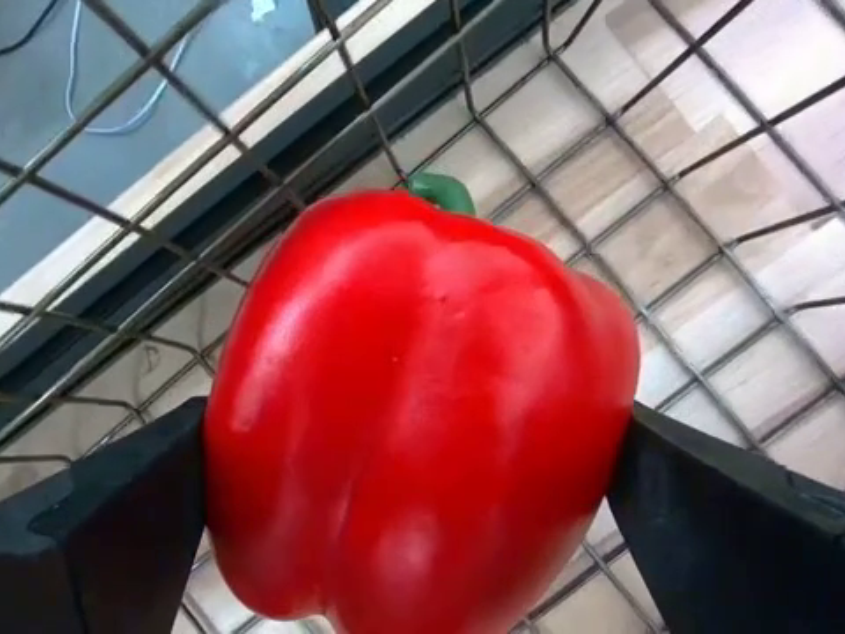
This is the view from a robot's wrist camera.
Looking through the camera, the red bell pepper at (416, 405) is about 8 cm away.
